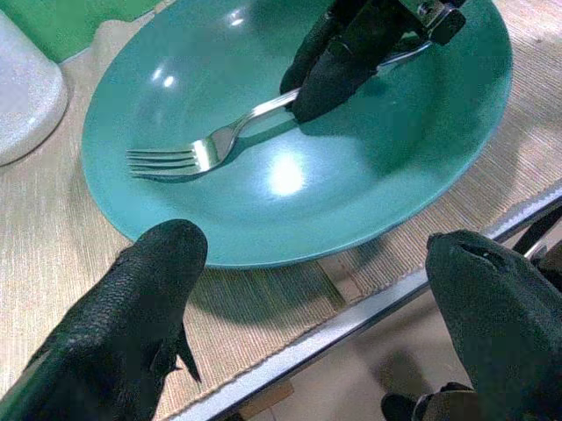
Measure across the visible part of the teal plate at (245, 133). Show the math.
True size: about 20.2 cm
Edge pixels: (83, 133), (492, 133)
Size in pixels = 492 - 83 = 409 px
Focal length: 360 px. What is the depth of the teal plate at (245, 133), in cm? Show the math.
Depth = focal length * true size / size in pixels = 360 * 20.2 / 409 = 17.8 cm
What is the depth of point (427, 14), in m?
0.14
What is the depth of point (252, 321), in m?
0.16
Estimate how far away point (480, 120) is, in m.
0.14
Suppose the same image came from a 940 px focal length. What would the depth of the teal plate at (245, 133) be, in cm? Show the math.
Depth = focal length * true size / size in pixels = 940 * 20.2 / 409 = 46.4 cm
